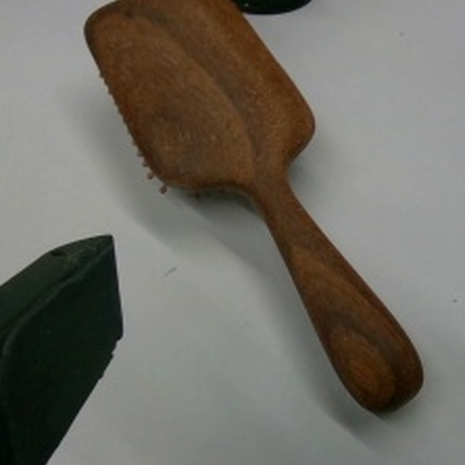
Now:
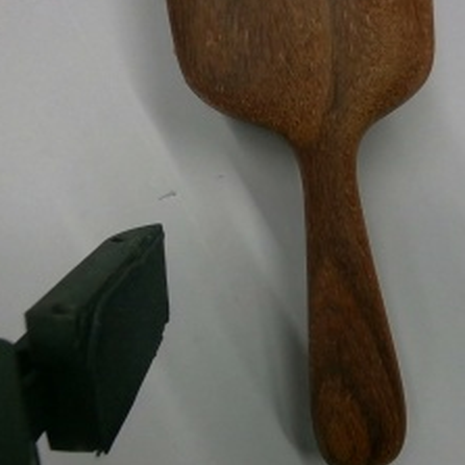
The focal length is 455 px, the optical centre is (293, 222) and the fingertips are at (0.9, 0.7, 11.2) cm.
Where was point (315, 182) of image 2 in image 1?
[265, 202]
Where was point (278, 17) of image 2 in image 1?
[204, 119]
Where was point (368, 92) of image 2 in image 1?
[276, 140]
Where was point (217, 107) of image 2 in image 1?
[184, 186]
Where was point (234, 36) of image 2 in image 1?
[180, 138]
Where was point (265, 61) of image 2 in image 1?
[204, 144]
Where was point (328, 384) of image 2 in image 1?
[334, 332]
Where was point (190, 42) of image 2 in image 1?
[154, 153]
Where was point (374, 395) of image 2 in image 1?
[372, 326]
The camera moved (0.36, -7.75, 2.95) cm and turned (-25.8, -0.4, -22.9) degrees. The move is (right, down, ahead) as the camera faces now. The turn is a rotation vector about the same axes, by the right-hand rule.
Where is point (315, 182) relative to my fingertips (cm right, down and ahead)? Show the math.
Same point in image 1: (265, 202)
Lens distortion: small
Without the rotation = (265, 202) rotated by (25.8, 0.4, 22.9) degrees = (321, -28)
Disparity in y = -28 - 182 = -210 px
Pixels from centre = -28 - 222 = -250 px
Depth = (focal length * move down - pixels from centre * move ahead) / disparity = (455 * (-7.75) - (-250) * 2.95) / (-210) = (-3526.25 - (-737.5)) / (-210) = -2788.75 / (-210) = 13.3 cm
Right of the camera = (x - centre x) * depth / focal length = (315 - 293) * 13.3 / 455 = 0.6 cm
Down from the camera = (y - centre y) * depth / focal length = (182 - 222) * 13.3 / 455 = -1.2 cm
From the fingertips = (right, down, depth) - fingertips = (0.6, -1.2, 13.3) - (0.9, 0.7, 11.2) = (-0.3, -1.9, 2.1) cm
If I closed now, would that point be between the fingertips? no
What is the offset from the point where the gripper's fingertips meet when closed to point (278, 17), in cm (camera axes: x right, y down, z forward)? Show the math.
Same point in image 1: (204, 119)
Lens distortion: small
Without the rotation = (204, 119) rotated by (25.8, 0.4, 22.9) degrees = (292, -171)
Disparity in y = -171 - 17 = -188 px
Pixels from centre = -171 - 222 = -393 px
Depth = (focal length * move down - pixels from centre * move ahead) / disparity = (455 * (-7.75) - (-393) * 2.95) / (-188) = (-3526.25 - (-1159.35)) / (-188) = -2366.9 / (-188) = 12.6 cm
Right of the camera = (x - centre x) * depth / focal length = (278 - 293) * 12.6 / 455 = -0.4 cm
Down from the camera = (y - centre y) * depth / focal length = (17 - 222) * 12.6 / 455 = -5.7 cm
From the fingertips = (right, down, depth) - fingertips = (-0.4, -5.7, 12.6) - (0.9, 0.7, 11.2) = (-1.3, -6.4, 1.4) cm
If I closed now, would that point be between the fingertips? no
